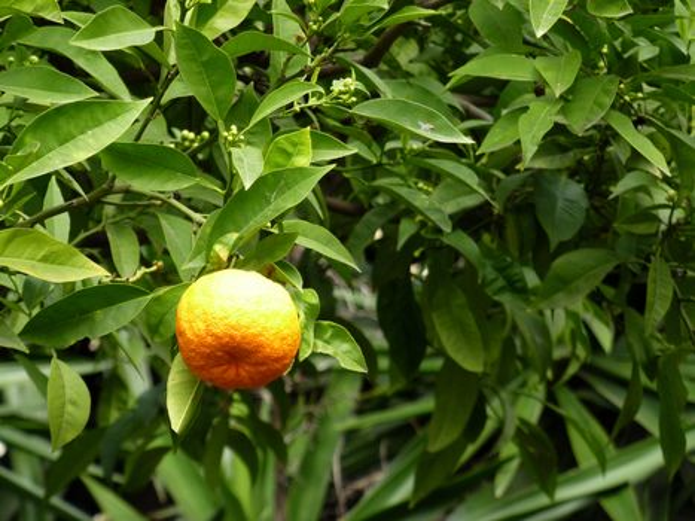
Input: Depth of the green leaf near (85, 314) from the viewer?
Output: 125.5 centimeters
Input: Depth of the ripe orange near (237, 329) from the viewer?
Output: 117.3 centimeters
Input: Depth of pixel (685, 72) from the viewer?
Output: 143.5 centimeters
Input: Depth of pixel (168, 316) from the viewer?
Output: 123.8 centimeters
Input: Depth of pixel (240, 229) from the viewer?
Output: 120.6 centimeters
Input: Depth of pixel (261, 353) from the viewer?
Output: 118.0 centimeters
